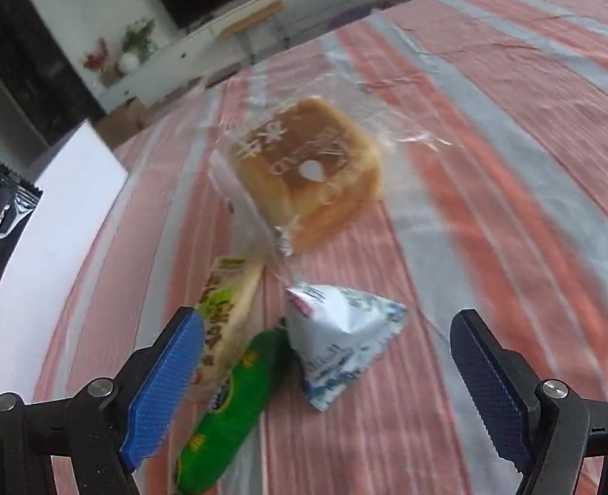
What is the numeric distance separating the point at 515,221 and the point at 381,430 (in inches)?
4.82

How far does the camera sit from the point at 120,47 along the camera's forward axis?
2.459m

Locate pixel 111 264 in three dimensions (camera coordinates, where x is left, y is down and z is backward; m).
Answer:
(0.191, 0.020, -0.331)

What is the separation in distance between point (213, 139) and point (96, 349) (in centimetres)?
26.3

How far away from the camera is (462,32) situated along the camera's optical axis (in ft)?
1.079

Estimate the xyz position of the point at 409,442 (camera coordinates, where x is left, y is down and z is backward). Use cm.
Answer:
(-4.1, 8.0, -13.0)

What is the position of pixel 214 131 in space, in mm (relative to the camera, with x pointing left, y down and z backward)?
(110, -139, -422)

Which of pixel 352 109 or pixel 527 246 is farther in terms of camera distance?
pixel 352 109

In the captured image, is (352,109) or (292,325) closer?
(292,325)

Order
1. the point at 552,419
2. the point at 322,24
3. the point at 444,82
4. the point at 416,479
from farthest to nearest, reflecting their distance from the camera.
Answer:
the point at 322,24 > the point at 444,82 > the point at 416,479 > the point at 552,419

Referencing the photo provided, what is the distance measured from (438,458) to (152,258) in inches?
10.46

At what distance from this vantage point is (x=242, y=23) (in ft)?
7.199

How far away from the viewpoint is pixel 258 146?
8.14 inches

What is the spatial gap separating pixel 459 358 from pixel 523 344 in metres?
0.049

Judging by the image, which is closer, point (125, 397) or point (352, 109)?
point (125, 397)

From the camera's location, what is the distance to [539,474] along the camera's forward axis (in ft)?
0.153

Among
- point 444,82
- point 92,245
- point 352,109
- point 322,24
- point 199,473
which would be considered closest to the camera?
point 199,473

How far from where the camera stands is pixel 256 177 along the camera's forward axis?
0.201 meters

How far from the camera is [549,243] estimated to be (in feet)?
0.499

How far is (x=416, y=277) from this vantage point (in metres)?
0.179

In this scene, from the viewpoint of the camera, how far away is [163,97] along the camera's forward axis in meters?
2.654

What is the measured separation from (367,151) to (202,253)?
0.148 meters

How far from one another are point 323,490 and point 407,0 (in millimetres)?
2374
